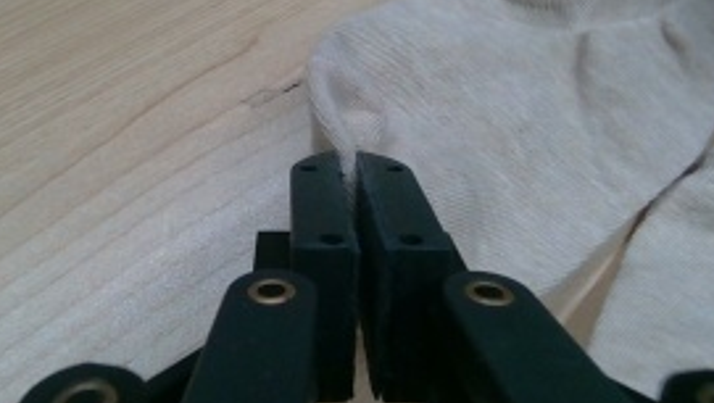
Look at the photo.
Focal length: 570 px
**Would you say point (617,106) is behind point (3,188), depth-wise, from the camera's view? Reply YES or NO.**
YES

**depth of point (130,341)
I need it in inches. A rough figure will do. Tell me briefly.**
Depth: 5 inches.

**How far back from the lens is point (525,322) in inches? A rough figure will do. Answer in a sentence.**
I'd say 3 inches.

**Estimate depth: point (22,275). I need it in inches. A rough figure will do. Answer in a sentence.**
Point (22,275) sits about 5 inches away.

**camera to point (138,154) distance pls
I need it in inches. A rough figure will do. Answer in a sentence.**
Its depth is about 6 inches.

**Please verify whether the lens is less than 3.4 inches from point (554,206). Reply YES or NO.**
NO

